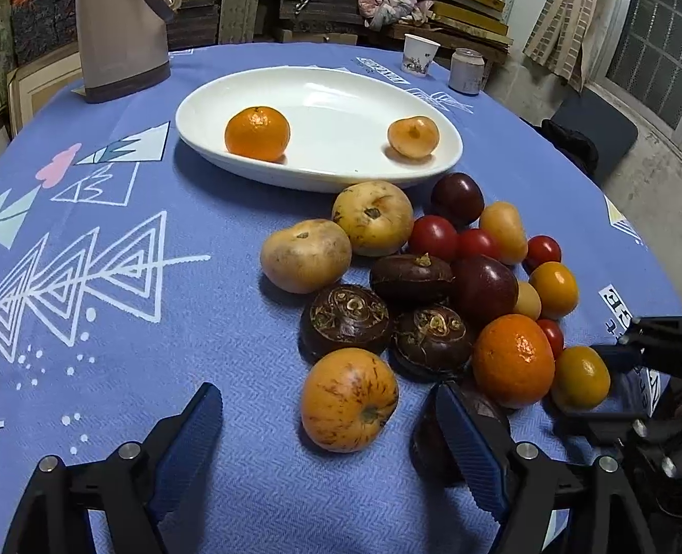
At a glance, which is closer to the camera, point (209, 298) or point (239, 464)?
point (239, 464)

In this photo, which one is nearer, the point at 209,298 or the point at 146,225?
the point at 209,298

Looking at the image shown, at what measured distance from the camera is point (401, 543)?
0.091 metres

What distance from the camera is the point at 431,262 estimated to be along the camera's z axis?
14.4 centimetres

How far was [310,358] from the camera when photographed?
0.468ft

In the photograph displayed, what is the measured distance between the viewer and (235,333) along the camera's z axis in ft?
0.472

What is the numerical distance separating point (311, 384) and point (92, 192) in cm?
23.9

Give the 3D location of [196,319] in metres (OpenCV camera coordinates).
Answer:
(-0.071, 0.020, 0.145)

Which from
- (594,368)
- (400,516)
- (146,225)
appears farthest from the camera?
(146,225)

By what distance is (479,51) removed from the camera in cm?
124.4

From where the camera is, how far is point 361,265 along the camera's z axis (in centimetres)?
18.4

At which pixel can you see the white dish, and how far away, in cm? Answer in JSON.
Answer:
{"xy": [329, 105], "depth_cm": 32.0}

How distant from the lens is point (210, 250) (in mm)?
174

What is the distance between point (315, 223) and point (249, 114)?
0.354ft

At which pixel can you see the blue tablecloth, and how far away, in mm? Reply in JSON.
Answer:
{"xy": [236, 518], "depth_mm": 91}

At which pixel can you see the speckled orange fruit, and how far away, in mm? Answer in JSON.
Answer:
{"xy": [349, 400], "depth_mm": 102}

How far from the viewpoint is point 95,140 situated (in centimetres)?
24.9

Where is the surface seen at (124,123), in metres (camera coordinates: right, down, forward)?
(-0.248, -0.185, 0.275)

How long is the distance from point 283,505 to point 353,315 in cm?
8.5

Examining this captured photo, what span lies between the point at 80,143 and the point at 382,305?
1.222 feet
